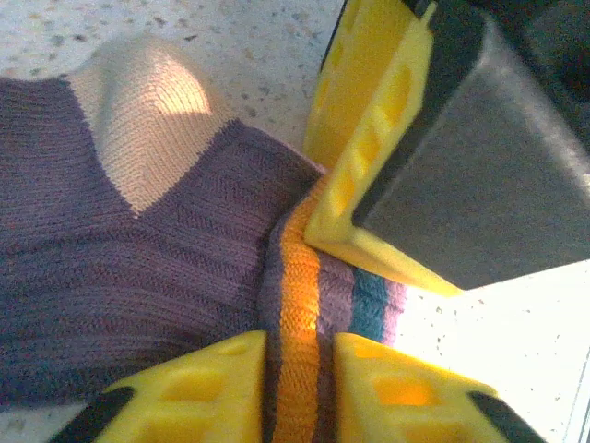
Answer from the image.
**am I lined up on the ribbed sock fabric @ (x=144, y=254) to within 1.9 centimeters
Write 1 for yes and 0 for no.**
0

**What's the forward offset of the ribbed sock fabric @ (x=144, y=254) from the fingertips along the tool axis (cm)? Digits only.**
0.9

